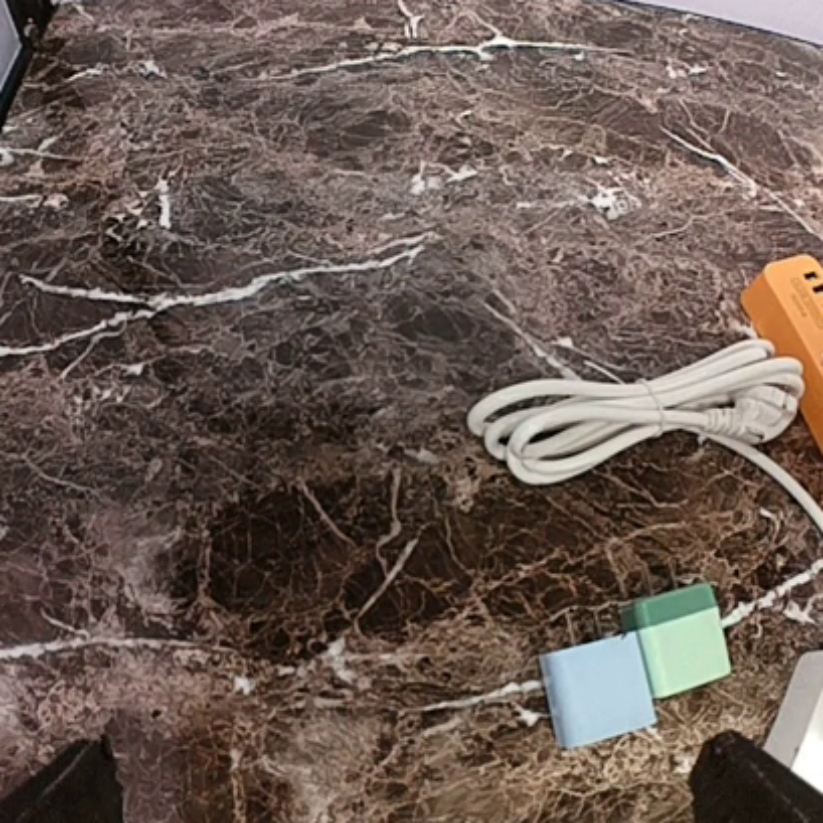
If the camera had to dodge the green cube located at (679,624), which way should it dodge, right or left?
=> left
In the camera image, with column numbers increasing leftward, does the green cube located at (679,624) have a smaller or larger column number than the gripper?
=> smaller
